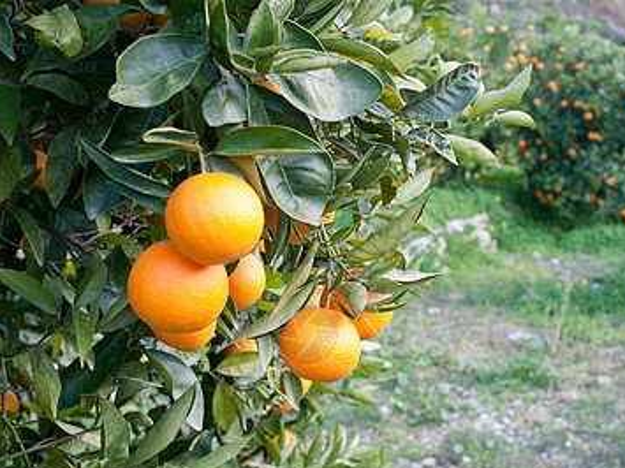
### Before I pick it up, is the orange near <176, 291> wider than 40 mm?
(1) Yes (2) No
(1)

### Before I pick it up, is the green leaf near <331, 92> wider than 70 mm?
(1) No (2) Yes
(1)

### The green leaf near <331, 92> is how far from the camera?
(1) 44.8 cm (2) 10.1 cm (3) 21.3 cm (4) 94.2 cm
(4)

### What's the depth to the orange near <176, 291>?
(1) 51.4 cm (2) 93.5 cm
(2)

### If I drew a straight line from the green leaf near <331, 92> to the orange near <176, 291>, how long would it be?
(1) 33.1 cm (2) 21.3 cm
(2)

